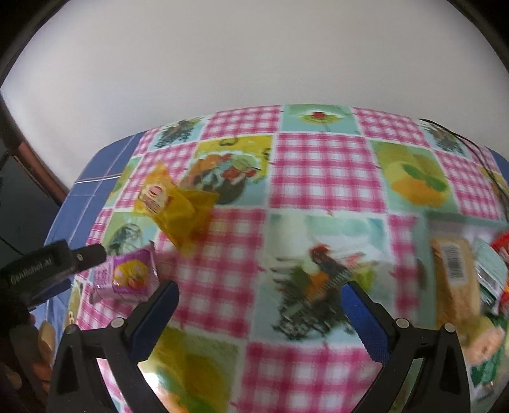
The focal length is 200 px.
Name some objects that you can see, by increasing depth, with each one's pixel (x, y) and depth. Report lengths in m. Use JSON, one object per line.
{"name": "purple snack packet", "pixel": [132, 276], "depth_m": 0.149}
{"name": "yellow snack bag", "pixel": [182, 215], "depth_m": 0.170}

